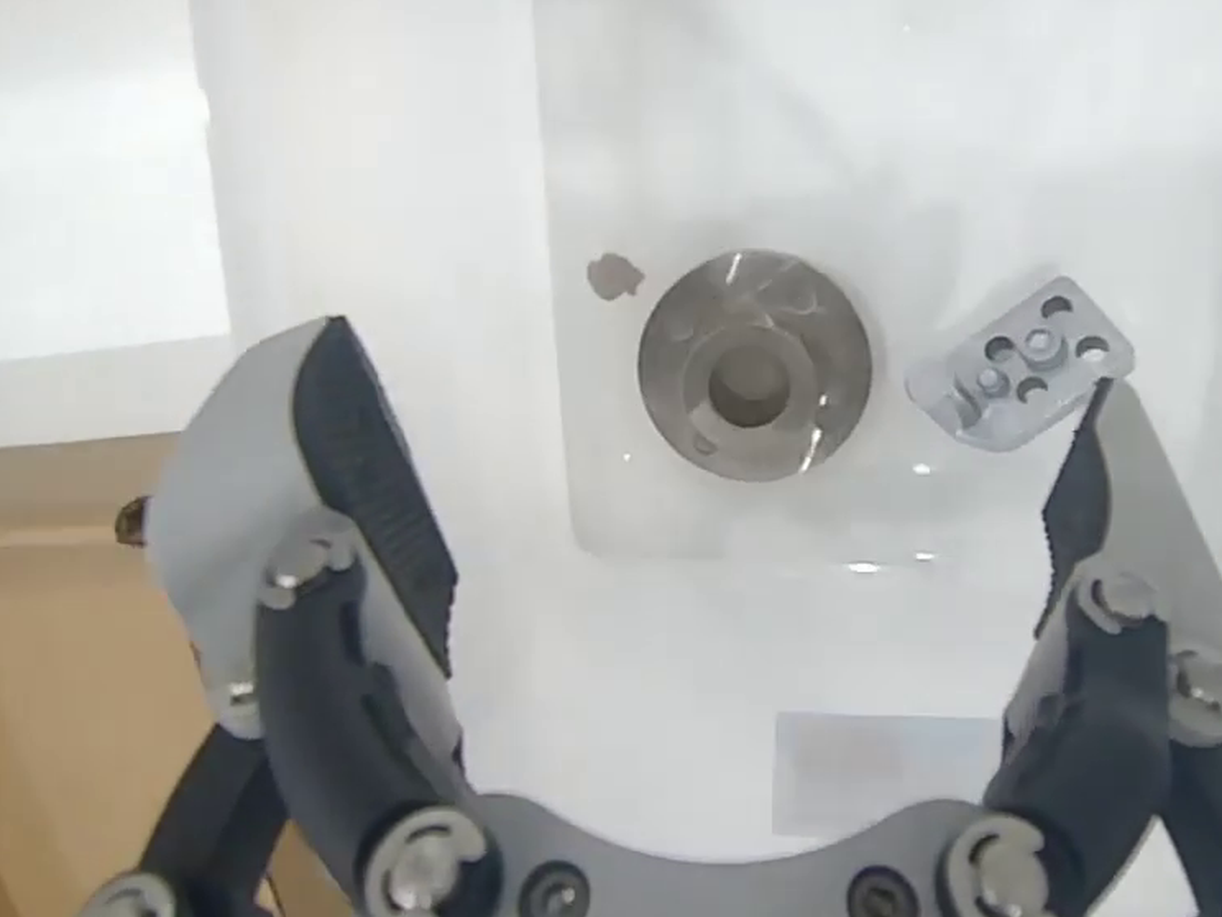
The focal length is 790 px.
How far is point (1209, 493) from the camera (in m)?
0.19
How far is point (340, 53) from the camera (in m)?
0.18
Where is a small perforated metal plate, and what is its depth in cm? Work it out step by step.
Position in the image: (1022, 360)
Endpoints: (938, 426), (1104, 313)
Size in pixels = sqrt((1104 - 938)**2 + (426 - 313)**2) = 201 px
Real size ~ 4.5 cm
Distance from the camera = focal length * real size / size in pixels = 790 * 4.5 / 201 = 17.7 cm
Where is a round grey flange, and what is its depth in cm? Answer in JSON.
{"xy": [753, 387], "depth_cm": 18.9}
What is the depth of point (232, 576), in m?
0.09
